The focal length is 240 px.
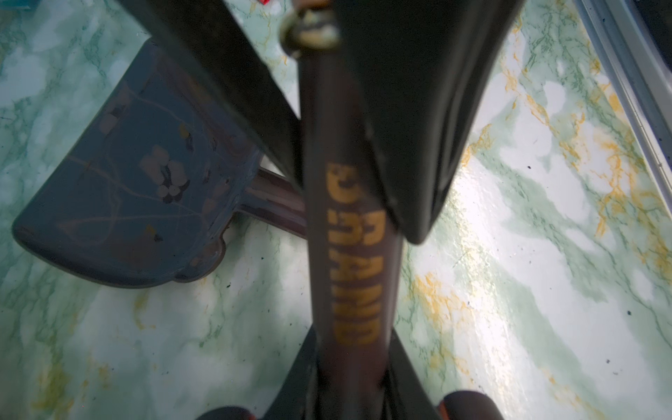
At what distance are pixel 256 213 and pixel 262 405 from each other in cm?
10.5

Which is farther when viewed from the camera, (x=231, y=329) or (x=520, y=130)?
(x=520, y=130)

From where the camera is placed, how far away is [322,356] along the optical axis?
0.211 feet

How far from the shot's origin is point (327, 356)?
0.063 metres

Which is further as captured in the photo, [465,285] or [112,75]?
[112,75]

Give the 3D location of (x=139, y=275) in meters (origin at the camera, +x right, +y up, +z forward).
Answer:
(-0.129, -0.047, 0.143)

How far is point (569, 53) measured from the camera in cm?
20.2

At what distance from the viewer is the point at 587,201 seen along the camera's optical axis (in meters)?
0.169

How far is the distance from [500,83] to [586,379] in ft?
0.647

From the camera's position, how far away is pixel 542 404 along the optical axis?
0.453ft

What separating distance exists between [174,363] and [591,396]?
248 millimetres

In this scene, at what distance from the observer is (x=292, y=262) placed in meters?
0.156

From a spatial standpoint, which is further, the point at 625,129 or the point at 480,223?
the point at 625,129

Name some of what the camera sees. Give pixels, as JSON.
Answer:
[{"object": "brush handle", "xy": [354, 254]}]

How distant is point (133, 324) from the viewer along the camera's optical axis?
14.6cm

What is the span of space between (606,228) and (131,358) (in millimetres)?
320

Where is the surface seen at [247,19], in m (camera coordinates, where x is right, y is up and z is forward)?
(-0.091, 0.144, 0.207)

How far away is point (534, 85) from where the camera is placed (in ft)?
0.633
